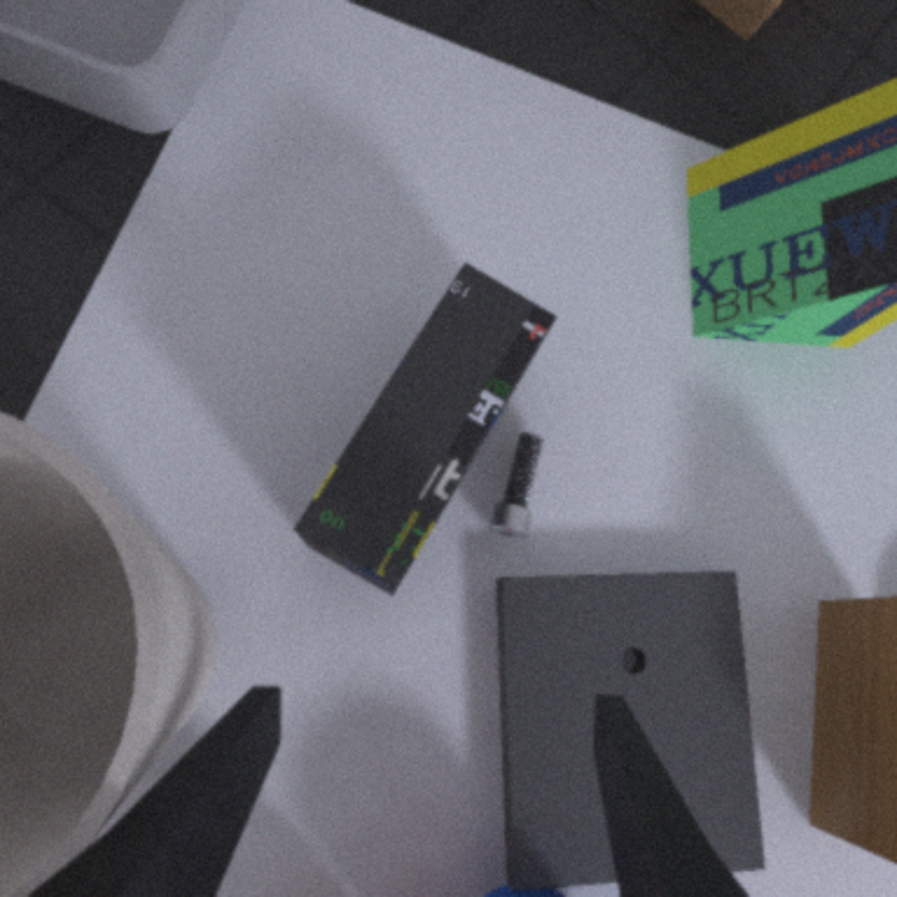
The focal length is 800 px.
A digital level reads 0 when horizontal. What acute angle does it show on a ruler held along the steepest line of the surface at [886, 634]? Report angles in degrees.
90
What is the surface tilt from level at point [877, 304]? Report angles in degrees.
90
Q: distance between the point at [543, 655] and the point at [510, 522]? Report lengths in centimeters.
4
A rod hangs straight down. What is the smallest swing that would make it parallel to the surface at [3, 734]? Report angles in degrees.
7
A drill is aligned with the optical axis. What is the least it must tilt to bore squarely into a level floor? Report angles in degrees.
14
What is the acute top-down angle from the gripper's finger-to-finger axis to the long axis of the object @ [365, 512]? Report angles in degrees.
62
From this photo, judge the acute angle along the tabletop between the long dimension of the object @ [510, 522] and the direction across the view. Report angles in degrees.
75
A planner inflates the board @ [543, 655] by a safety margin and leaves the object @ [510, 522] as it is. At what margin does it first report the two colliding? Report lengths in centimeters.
1
